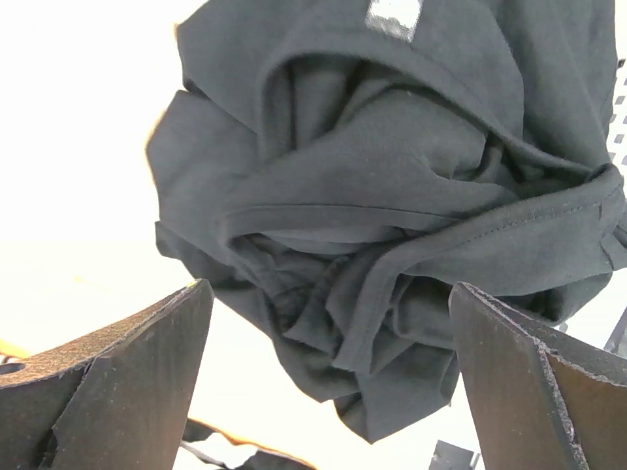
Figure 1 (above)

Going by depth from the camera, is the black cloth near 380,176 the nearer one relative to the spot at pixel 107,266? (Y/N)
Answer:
Y
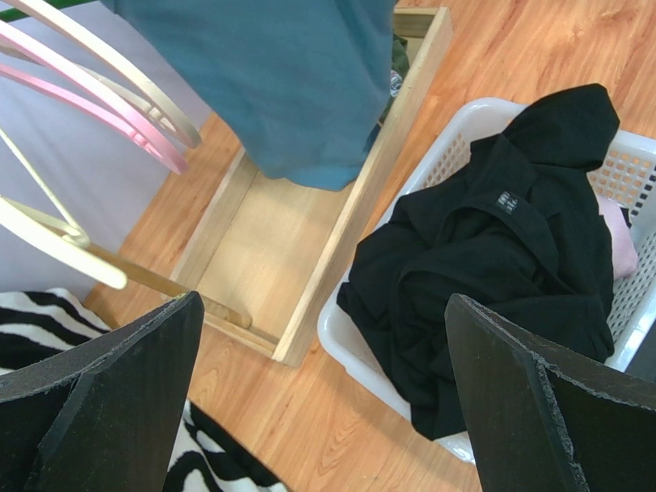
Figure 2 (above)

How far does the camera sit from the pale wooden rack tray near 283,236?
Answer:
26.6 inches
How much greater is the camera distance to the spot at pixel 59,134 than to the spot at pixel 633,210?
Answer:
6.9 inches
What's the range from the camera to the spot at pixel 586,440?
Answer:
2.7 inches
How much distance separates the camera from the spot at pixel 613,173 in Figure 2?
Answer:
18.5 inches
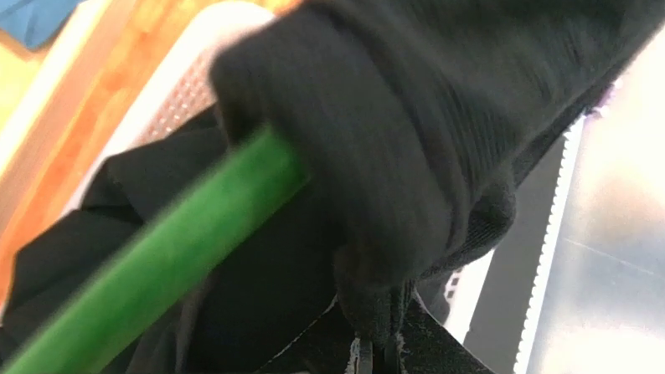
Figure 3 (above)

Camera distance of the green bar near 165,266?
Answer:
3.4 inches
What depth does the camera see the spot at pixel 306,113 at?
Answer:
3.3 inches
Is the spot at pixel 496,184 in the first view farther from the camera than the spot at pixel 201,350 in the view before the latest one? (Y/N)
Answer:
N
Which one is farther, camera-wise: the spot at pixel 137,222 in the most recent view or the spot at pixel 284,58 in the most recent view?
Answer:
the spot at pixel 137,222 in the most recent view
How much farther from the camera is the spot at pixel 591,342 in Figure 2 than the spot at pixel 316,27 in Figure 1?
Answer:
9.0 inches
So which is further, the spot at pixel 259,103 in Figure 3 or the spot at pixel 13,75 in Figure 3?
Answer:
the spot at pixel 13,75 in Figure 3
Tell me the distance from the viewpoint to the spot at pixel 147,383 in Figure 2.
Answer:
4.1 inches
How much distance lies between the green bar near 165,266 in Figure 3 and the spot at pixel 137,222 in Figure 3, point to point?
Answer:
9.2 inches
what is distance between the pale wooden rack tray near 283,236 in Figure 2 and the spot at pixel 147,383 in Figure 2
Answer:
22.6 inches
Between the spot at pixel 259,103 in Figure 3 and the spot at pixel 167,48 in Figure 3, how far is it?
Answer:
17.4 inches
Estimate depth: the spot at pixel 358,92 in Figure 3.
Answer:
3.3 inches
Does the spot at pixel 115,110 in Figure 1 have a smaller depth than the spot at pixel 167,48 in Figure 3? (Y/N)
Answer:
Y
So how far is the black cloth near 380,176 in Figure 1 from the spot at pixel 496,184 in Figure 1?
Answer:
1.9 inches
